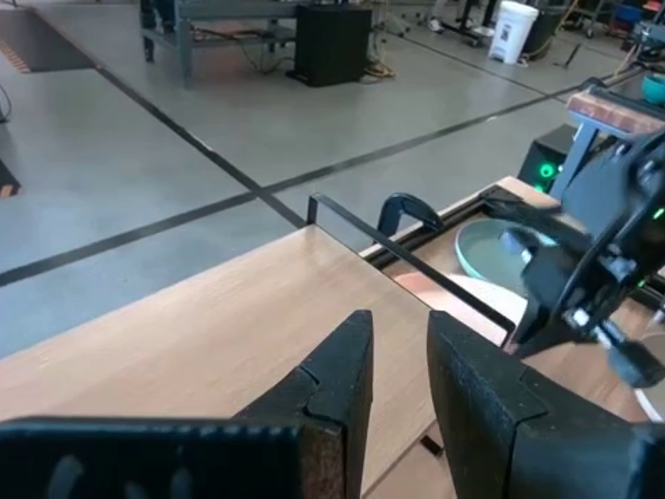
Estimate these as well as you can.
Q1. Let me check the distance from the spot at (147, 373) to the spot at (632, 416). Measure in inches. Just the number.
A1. 19.5

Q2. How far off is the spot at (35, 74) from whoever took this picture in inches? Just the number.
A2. 122.5

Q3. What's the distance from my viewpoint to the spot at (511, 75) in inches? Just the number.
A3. 196.5

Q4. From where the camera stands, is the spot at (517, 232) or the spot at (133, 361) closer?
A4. spot at (133, 361)

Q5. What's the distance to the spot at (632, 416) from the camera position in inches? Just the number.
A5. 18.4

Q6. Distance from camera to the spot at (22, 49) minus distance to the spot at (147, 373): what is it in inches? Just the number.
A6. 123.8

